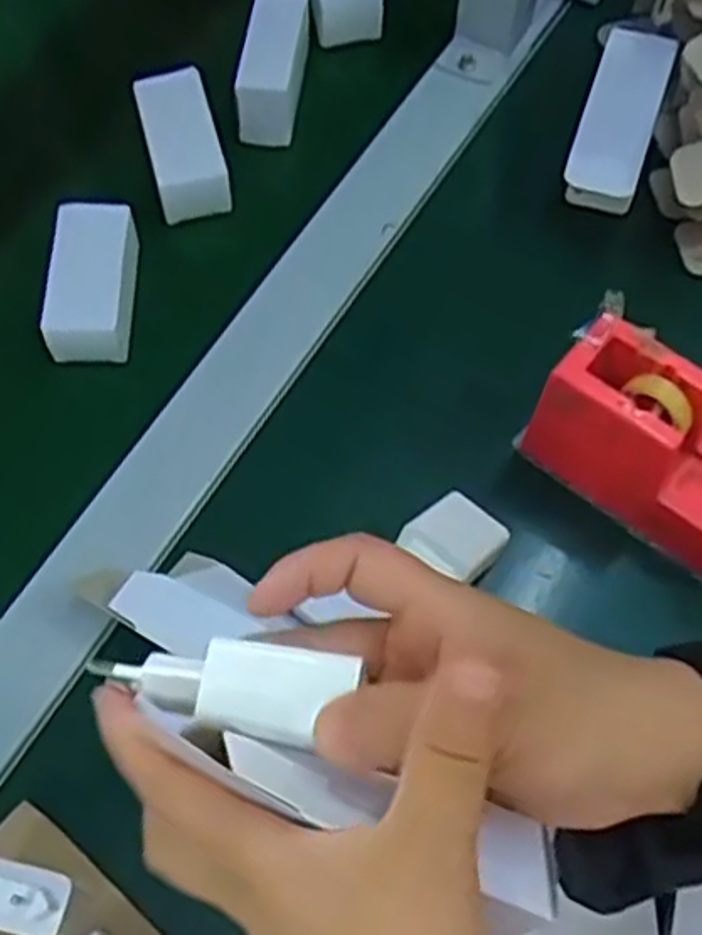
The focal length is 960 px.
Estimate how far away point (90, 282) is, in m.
0.55
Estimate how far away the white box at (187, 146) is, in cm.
61.1
